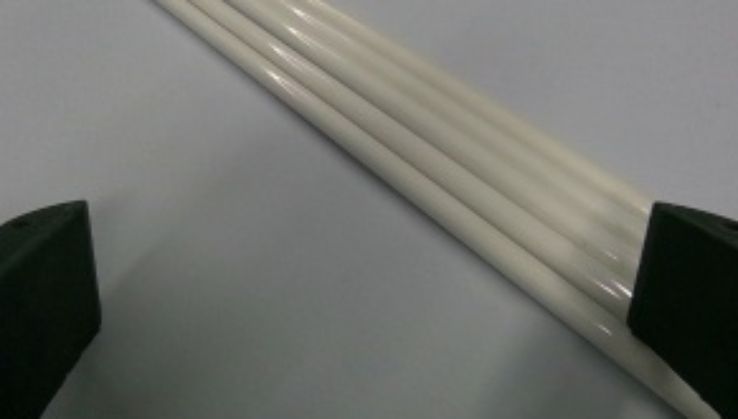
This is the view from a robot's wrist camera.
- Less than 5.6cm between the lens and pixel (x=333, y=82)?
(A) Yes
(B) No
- B
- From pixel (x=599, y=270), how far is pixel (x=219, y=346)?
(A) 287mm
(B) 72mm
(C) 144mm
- B
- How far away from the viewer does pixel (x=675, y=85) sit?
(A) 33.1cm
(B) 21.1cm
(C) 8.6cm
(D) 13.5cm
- D
